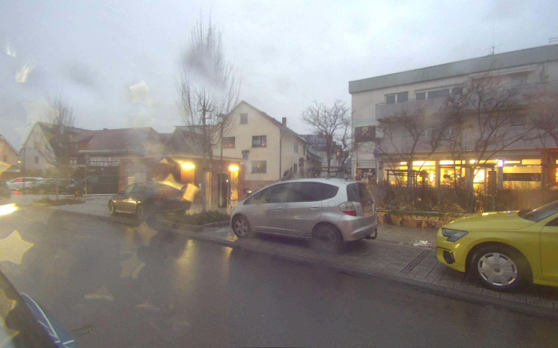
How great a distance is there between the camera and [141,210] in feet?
35.1

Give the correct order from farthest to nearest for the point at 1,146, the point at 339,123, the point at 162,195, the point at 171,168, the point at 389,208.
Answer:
1. the point at 1,146
2. the point at 171,168
3. the point at 339,123
4. the point at 162,195
5. the point at 389,208

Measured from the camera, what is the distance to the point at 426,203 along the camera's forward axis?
36.1ft

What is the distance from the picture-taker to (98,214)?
13.2 meters

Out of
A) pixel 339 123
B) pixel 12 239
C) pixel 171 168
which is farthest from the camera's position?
pixel 171 168

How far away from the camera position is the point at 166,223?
944cm

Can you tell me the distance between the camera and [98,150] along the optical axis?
50930 mm

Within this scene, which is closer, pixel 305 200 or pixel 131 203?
pixel 305 200

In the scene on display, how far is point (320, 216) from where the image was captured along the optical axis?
5891 millimetres

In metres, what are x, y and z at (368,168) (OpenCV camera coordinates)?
(8.40, -0.43, 26.02)

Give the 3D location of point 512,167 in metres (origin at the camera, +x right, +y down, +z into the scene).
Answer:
(16.57, -0.37, 20.22)

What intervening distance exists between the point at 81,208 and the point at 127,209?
6.41m

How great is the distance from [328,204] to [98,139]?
58.9 metres

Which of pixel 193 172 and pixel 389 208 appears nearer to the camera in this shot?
pixel 389 208

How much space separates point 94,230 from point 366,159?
2230 centimetres

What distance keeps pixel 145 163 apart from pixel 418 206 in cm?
1651

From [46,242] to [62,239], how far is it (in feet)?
1.10

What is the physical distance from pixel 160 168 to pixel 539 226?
17422mm

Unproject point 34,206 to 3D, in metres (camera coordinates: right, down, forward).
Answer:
(-14.37, 1.96, 17.31)

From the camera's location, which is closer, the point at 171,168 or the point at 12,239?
the point at 12,239

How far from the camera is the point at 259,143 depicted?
103ft

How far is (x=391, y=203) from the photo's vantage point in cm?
1119

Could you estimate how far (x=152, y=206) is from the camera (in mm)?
10325
